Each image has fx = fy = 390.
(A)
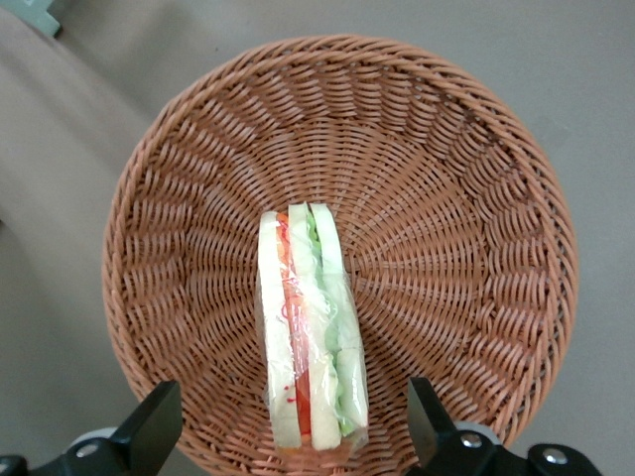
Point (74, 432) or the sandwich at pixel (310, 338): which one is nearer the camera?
sandwich at pixel (310, 338)

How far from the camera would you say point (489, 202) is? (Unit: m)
0.253

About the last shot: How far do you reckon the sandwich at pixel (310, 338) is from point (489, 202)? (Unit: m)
0.151

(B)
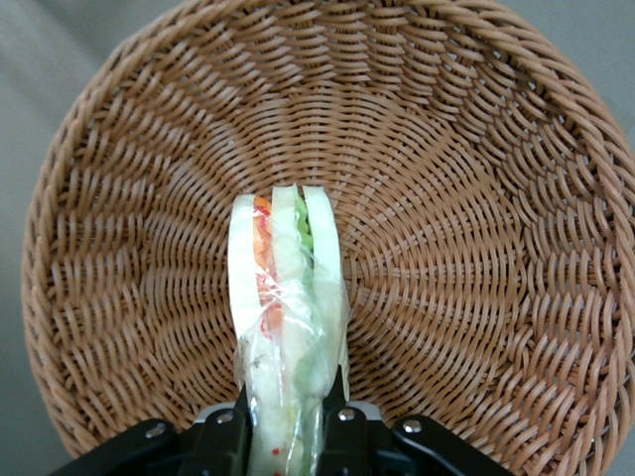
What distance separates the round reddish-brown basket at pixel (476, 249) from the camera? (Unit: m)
0.209

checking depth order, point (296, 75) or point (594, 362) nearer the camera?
point (594, 362)

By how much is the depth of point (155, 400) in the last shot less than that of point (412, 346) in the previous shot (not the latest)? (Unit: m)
0.053

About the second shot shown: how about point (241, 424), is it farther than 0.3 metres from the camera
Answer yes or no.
no

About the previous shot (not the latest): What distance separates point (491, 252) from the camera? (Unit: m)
0.263

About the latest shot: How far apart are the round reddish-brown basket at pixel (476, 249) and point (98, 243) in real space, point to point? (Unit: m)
0.208

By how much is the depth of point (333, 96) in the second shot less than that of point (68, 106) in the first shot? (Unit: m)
0.101

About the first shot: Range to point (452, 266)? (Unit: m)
0.268

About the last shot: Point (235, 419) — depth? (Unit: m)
0.114

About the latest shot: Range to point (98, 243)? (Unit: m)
0.211

